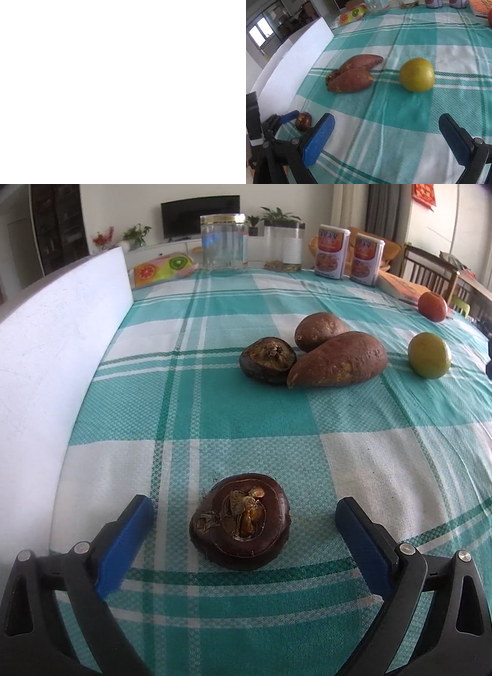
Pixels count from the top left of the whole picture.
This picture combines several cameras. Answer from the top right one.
[request] How wide does the hand have to open to take the yellow-green fruit located at (417, 74), in centimeters?
[reply] approximately 4.9 centimeters
[request] Estimate how far the yellow-green fruit located at (417, 74) lies from the sweet potatoes located at (352, 75) in the physical scene. (Unit: centimeters)
[reply] approximately 10.5 centimeters
[request] What depth does the camera see the sweet potatoes located at (352, 75) at, in centimeters?
[reply] approximately 19.9 centimeters
